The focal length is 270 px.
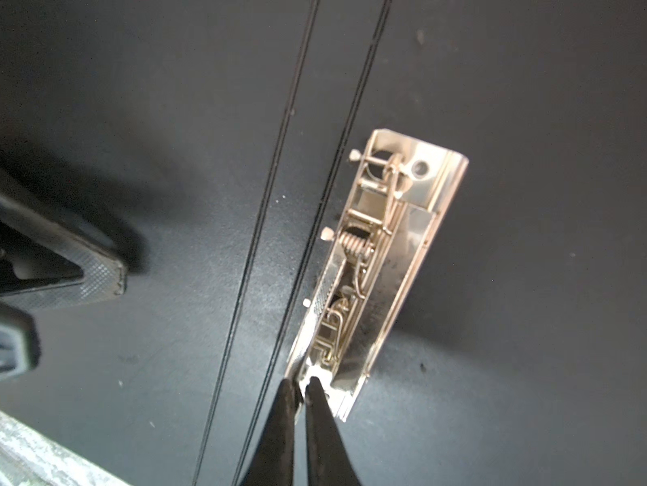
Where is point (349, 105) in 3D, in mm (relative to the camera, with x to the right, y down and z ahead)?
(7, -39, 83)

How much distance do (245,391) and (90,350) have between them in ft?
0.27

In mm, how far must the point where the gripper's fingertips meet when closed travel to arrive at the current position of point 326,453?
32

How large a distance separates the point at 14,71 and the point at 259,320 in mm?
132

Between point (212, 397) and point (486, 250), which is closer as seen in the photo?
point (486, 250)

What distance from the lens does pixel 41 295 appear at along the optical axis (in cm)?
9.8

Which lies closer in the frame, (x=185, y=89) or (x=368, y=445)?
(x=185, y=89)

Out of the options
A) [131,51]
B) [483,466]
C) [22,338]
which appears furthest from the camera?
[483,466]

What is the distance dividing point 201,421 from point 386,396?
8.7 centimetres

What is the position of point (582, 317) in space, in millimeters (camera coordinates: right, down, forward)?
(78, 21, 89)

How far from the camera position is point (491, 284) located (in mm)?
91

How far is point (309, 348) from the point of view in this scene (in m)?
0.10

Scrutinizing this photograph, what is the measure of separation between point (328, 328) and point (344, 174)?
0.05 m

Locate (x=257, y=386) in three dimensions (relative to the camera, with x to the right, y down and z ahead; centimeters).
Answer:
(-2.9, 5.7, 11.5)

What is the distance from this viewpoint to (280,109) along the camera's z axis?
8.6 cm

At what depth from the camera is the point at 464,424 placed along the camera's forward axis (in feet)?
0.34

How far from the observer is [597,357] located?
92 millimetres

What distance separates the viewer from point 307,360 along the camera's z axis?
101mm

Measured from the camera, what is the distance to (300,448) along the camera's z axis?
120 mm

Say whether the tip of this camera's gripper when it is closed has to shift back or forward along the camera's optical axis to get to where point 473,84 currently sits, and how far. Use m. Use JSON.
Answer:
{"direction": "back", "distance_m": 0.017}

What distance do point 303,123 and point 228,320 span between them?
0.252 feet

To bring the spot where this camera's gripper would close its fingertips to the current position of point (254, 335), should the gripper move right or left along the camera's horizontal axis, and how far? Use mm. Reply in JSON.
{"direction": "left", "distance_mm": 19}

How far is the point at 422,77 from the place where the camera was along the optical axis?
7.8 cm

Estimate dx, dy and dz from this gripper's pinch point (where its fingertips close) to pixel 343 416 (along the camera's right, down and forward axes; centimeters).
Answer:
(1.7, 1.5, 1.5)

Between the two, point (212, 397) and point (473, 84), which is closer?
point (473, 84)

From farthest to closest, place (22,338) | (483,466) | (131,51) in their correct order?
(483,466) > (131,51) > (22,338)

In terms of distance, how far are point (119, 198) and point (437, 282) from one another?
123 mm
